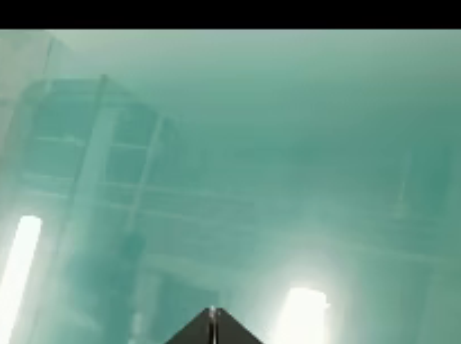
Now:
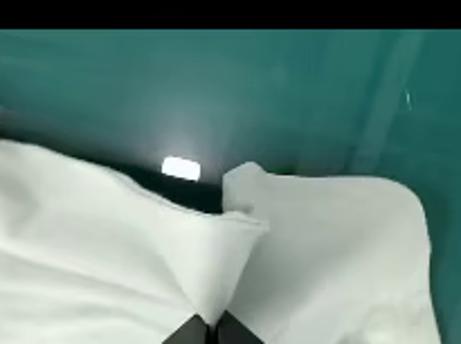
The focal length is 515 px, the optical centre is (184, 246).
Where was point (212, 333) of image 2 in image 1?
on the gripper
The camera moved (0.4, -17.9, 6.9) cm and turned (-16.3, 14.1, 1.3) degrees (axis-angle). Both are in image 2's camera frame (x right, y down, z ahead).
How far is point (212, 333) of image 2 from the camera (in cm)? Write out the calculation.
In image 1: it moves with the camera, so can't triangulate
Depth ≈ 14.8 cm
